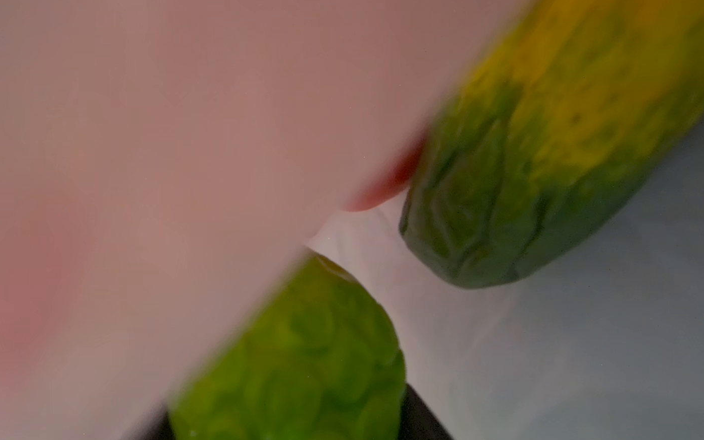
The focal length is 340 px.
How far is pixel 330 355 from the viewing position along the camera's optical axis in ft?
0.245

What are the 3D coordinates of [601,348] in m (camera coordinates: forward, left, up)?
(0.121, -0.074, -0.037)

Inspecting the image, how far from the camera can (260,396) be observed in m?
0.069

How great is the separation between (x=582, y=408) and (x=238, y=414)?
0.120 metres

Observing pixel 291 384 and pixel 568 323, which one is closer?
pixel 291 384

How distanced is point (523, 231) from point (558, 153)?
0.021m

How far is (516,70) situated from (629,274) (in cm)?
6.9

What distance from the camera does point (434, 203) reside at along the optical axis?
0.333 feet

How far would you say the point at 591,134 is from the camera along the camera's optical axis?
0.223 ft

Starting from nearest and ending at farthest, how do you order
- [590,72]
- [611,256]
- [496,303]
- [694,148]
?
[590,72] < [694,148] < [611,256] < [496,303]

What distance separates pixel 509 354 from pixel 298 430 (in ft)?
0.364

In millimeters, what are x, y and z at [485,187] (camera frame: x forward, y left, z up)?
(86, -30, 7)

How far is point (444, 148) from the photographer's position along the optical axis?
91 millimetres

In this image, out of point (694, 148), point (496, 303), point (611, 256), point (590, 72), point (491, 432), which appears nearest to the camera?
point (590, 72)

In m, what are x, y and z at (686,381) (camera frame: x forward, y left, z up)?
(0.105, -0.083, -0.038)

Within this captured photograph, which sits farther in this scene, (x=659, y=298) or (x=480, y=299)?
(x=480, y=299)

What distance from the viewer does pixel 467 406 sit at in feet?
0.607

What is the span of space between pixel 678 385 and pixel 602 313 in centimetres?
2.1

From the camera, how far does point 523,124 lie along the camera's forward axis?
0.244ft

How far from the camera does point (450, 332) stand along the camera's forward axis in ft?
0.589

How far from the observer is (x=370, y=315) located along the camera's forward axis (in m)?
0.084

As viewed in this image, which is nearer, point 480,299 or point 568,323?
point 568,323
